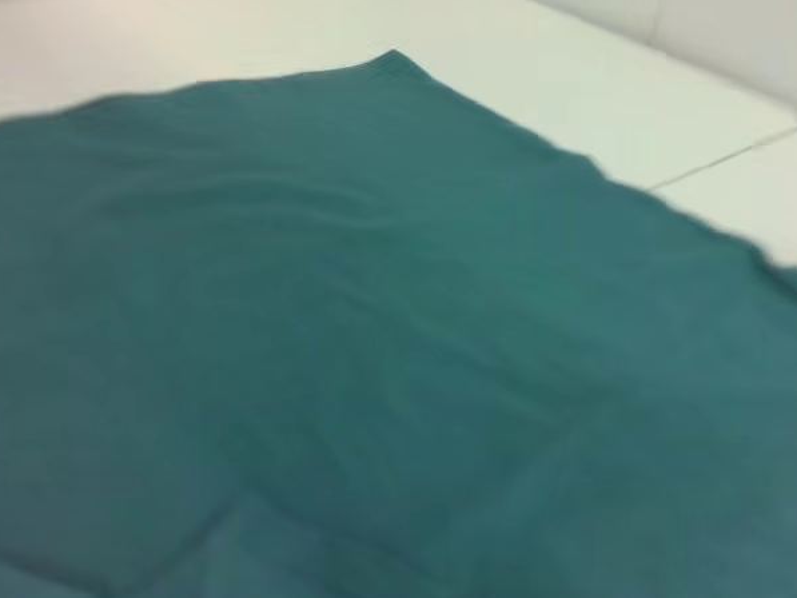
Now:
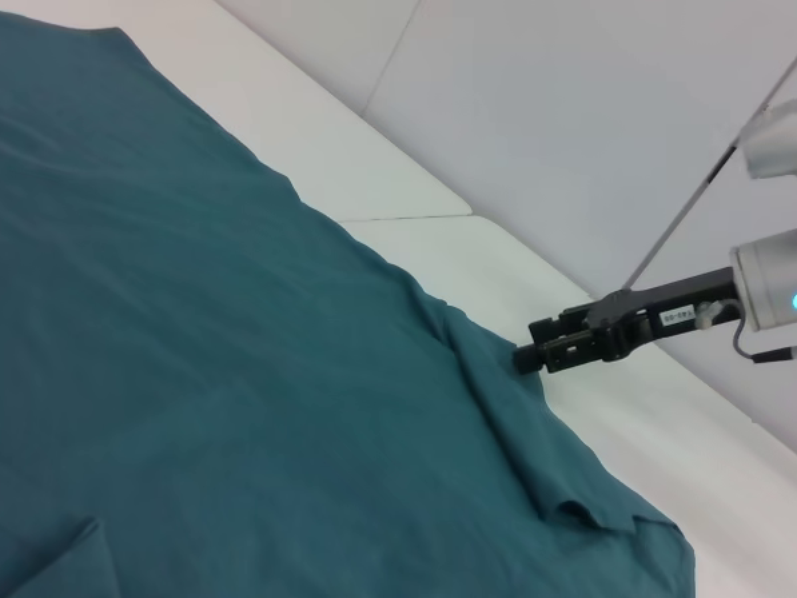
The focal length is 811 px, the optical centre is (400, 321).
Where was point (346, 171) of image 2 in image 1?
[649, 123]
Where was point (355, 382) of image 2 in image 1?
[724, 390]
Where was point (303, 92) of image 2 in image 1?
[581, 43]
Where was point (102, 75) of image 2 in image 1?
[391, 107]
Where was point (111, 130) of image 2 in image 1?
[413, 166]
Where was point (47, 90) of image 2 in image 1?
[349, 143]
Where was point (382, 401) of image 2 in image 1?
[761, 407]
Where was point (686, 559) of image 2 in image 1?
out of view
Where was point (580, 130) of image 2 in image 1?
out of view
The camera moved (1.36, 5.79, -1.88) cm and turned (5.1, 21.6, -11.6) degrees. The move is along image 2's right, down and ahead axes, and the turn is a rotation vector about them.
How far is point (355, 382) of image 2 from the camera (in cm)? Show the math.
Match in image 1: (724, 390)
Lens distortion: small
Without the rotation = (724, 390) rotated by (-5.1, -21.6, 11.6) degrees = (380, 487)
Disparity in y = 487 - 382 = 105 px
Pixels from centre = 487 - 321 = 166 px
Depth = (focal length × move down - pixels from centre × move ahead) / disparity = (811 × 5.79 - 166 × (-1.88)) / 105 = (4695.69 - (-312.08)) / 105 = 5007.77 / 105 = 47.7 cm
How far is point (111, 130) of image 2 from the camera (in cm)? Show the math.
Match in image 1: (413, 166)
Lens distortion: small
Without the rotation = (413, 166) rotated by (-5.1, -21.6, 11.6) degrees = (124, 207)
Disparity in y = 207 - 130 = 77 px
Pixels from centre = 207 - 321 = -114 px
Depth = (focal length × move down - pixels from centre × move ahead) / disparity = (811 × 5.79 - (-114) × (-1.88)) / 77 = (4695.69 - 214.32) / 77 = 4481.37 / 77 = 58.2 cm
